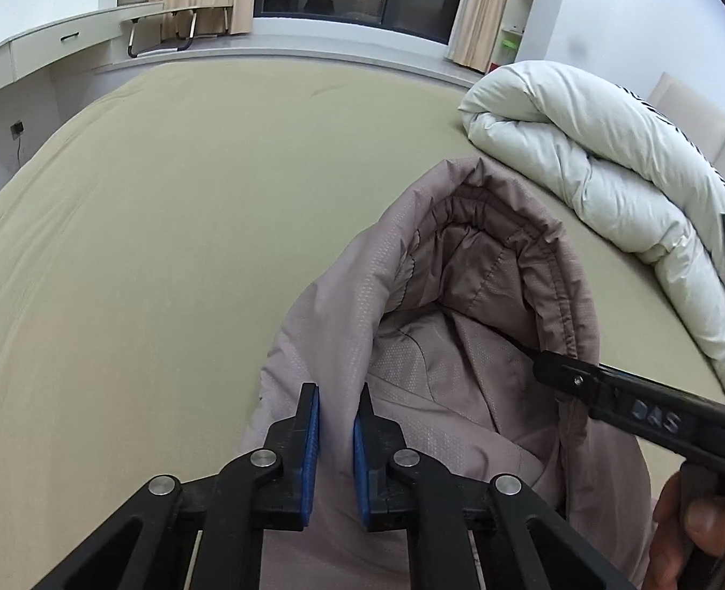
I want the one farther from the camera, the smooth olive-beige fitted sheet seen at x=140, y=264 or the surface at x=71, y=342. The smooth olive-beige fitted sheet seen at x=140, y=264
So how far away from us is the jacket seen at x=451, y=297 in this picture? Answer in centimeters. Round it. About 23 cm
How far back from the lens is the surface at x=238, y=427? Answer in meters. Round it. About 0.20 m
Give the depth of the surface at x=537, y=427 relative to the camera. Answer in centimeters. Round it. About 20 cm
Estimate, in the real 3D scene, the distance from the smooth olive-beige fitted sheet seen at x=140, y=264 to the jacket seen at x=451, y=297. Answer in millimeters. About 275 mm
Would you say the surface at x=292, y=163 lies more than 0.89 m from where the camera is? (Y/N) N
